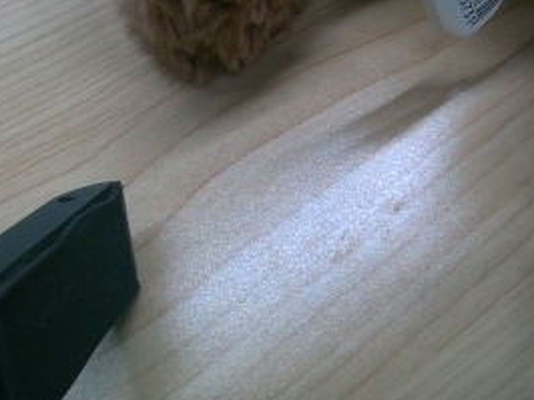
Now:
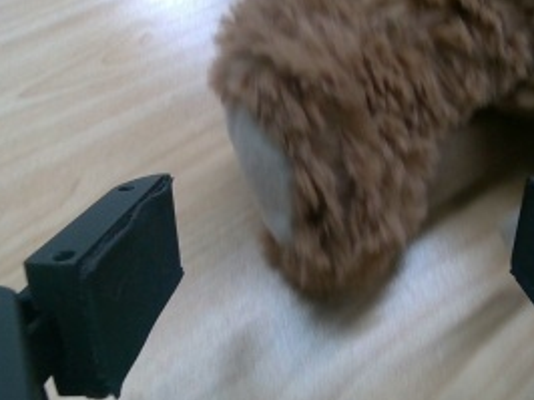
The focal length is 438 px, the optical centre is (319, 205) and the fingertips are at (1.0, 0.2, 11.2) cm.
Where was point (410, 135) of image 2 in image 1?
out of view
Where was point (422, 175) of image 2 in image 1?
out of view
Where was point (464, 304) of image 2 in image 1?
[374, 95]
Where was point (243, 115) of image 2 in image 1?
out of view
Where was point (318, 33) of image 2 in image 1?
out of view
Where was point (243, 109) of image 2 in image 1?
out of view
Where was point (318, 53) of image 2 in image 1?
out of view
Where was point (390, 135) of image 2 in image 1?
out of view
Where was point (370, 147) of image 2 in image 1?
out of view
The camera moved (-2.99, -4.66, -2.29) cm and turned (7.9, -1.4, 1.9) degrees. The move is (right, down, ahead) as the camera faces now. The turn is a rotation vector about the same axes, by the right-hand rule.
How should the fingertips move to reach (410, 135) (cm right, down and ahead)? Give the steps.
Match in image 1: out of view, so can't triangulate
Depth ~ 13.0 cm
Right of the camera = (x - centre x) * depth / focal length = (410 - 319) * 13.0 / 438 = 2.7 cm
Down from the camera = (y - centre y) * depth / focal length = (135 - 205) * 13.0 / 438 = -2.1 cm
From the fingertips = (right, down, depth) - fingertips = (2.7, -2.1, 13.0) - (1.0, 0.2, 11.2) = (1.7, -2.3, 1.8) cm
Between the fingers? no
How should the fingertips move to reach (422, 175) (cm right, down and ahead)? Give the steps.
Match in image 1: out of view, so can't triangulate
Depth ~ 13.6 cm
Right of the camera = (x - centre x) * depth / focal length = (422 - 319) * 13.6 / 438 = 3.2 cm
Down from the camera = (y - centre y) * depth / focal length = (175 - 205) * 13.6 / 438 = -0.9 cm
From the fingertips = (right, down, depth) - fingertips = (3.2, -0.9, 13.6) - (1.0, 0.2, 11.2) = (2.2, -1.1, 2.4) cm
Between the fingers? no
